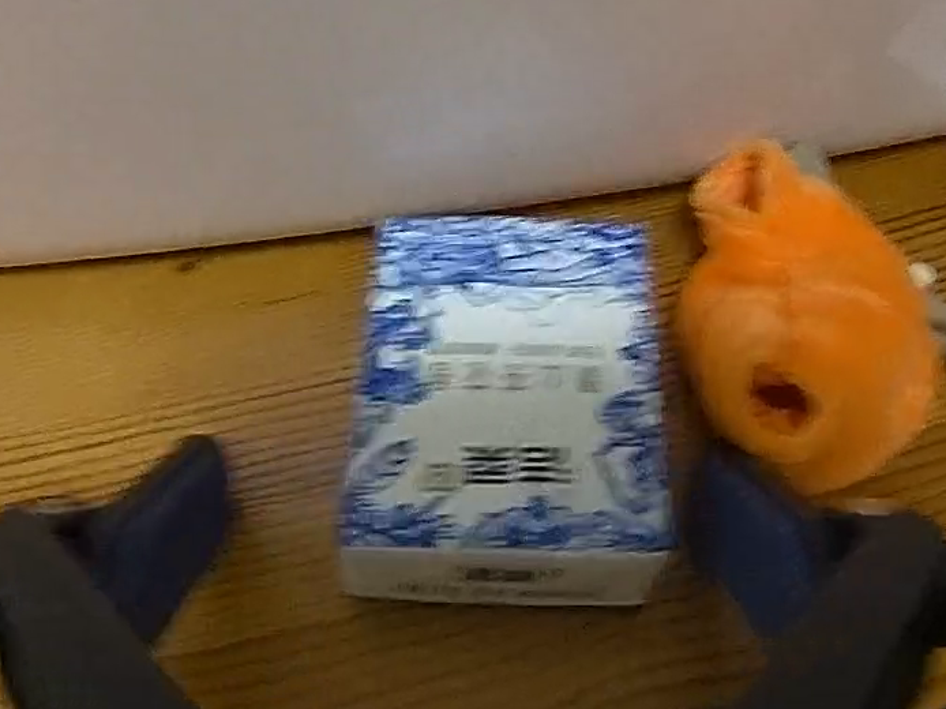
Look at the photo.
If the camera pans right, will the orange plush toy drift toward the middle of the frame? yes
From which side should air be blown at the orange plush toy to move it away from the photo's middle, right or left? left
